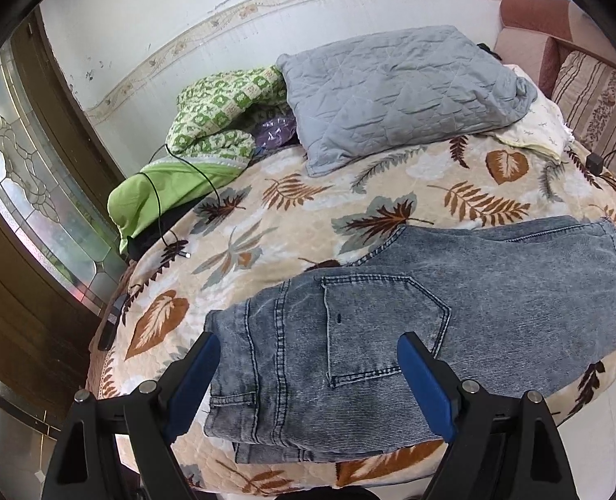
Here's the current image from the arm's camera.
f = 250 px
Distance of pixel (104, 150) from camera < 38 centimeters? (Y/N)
N

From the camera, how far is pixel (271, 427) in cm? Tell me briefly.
18.0 centimeters or so.

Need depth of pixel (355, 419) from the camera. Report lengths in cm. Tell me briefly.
I'd say 16.8 centimeters.

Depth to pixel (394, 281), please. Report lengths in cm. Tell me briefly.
26.1 centimeters or so.

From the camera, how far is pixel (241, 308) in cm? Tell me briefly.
It's 26.8 centimeters away.

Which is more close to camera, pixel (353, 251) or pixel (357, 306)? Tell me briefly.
Pixel (357, 306) is closer to the camera.

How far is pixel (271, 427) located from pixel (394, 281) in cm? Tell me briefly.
Somewhere around 19.3 centimeters.

